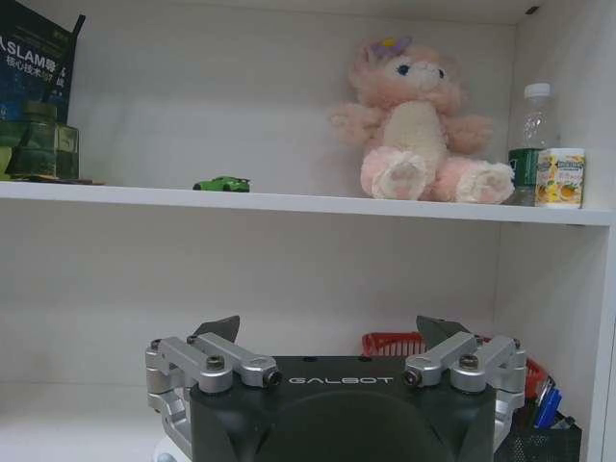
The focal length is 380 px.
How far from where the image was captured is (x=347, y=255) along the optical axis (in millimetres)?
680

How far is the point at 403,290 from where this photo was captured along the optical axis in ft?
2.259

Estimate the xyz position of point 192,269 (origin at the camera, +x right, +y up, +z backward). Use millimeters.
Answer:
(-205, -59, -670)

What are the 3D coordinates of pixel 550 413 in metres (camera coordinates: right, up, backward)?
(0.282, -0.207, -0.439)

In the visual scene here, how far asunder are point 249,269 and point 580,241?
19.61 inches

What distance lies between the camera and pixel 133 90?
0.644 meters

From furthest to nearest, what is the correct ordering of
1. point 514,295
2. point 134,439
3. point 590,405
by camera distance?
1. point 514,295
2. point 134,439
3. point 590,405

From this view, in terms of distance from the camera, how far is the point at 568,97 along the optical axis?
526 millimetres

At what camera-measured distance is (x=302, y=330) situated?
0.686 m

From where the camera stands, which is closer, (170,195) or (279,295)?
(170,195)

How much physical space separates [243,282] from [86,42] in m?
0.487

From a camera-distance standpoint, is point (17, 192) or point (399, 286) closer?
point (17, 192)

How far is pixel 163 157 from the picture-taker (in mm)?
654

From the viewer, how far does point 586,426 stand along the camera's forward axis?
471 mm

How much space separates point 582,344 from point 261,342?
19.07 inches

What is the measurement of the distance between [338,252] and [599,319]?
380 mm

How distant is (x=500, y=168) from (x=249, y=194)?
1.016 feet

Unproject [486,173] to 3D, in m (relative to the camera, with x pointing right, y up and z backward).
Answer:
(0.222, 0.078, -0.472)

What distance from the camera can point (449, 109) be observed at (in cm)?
57.9

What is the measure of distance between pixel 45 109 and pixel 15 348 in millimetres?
430

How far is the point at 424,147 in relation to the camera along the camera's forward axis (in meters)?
0.535

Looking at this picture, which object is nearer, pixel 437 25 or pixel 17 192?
pixel 17 192

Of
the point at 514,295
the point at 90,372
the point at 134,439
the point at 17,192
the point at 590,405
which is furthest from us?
the point at 90,372
